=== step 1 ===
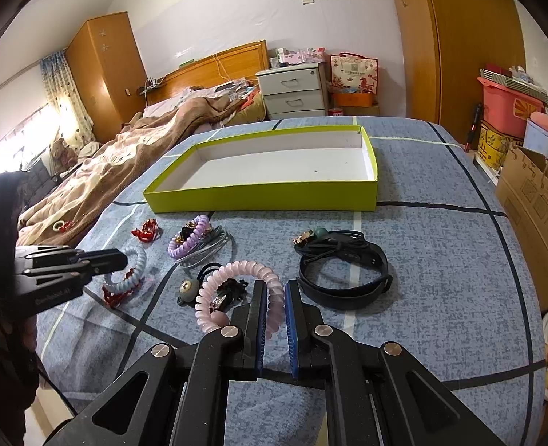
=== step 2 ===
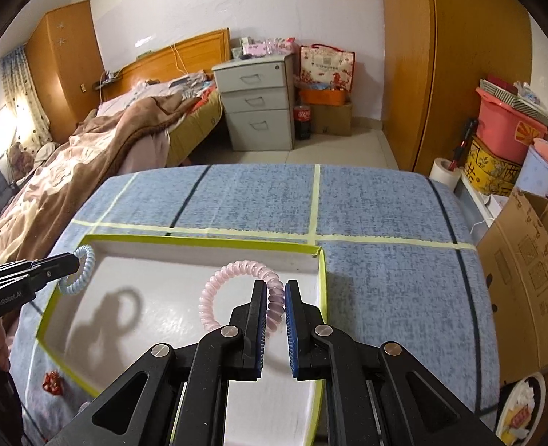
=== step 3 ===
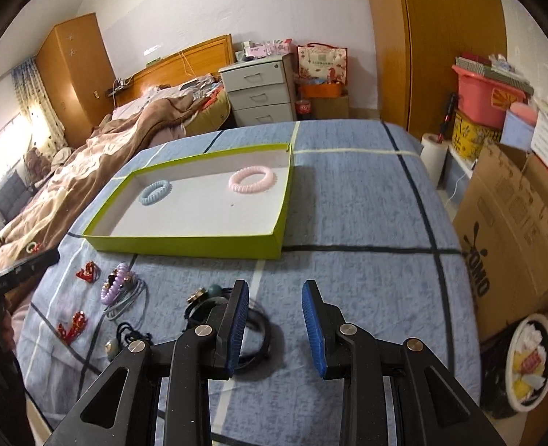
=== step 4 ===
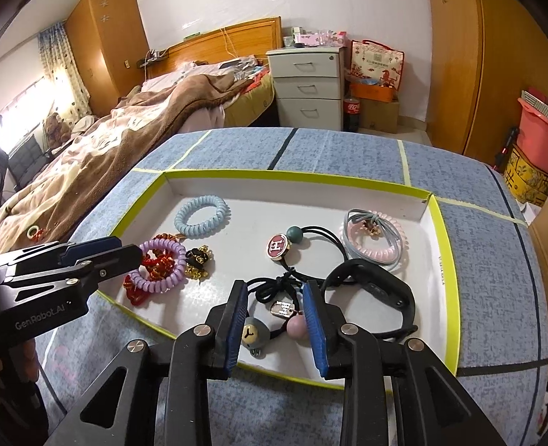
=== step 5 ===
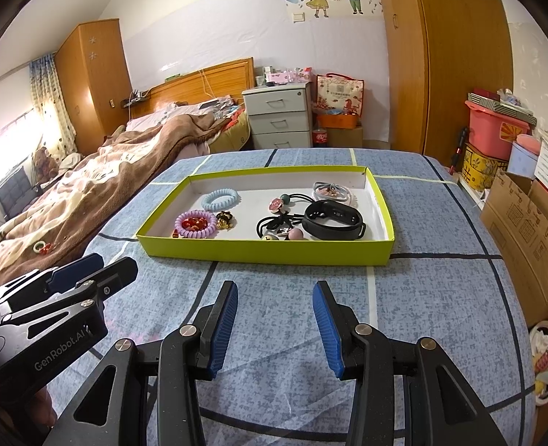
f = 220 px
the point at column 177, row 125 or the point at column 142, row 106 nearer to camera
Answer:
Of the two, the point at column 177, row 125 and the point at column 142, row 106, the one nearest the camera is the point at column 177, row 125.
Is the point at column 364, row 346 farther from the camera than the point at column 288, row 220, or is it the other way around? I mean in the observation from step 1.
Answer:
When the point at column 364, row 346 and the point at column 288, row 220 are compared by camera distance, the farther is the point at column 288, row 220.
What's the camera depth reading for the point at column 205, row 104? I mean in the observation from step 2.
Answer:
In camera coordinates, the point at column 205, row 104 has a depth of 41.3 in.
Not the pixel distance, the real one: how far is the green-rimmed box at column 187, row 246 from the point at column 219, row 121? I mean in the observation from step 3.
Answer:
A straight line from the green-rimmed box at column 187, row 246 to the point at column 219, row 121 would be 48.5 in long.
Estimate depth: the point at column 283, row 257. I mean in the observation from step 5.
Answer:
As far as I can tell, the point at column 283, row 257 is 7.9 in from the camera.
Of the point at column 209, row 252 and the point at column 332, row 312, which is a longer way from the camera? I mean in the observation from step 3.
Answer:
In terms of distance to the camera, between the point at column 209, row 252 and the point at column 332, row 312 the larger belongs to the point at column 209, row 252.
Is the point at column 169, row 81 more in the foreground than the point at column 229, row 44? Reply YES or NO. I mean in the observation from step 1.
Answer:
NO
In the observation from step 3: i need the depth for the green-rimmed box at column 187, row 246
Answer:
The picture puts the green-rimmed box at column 187, row 246 at a depth of 7.5 in.
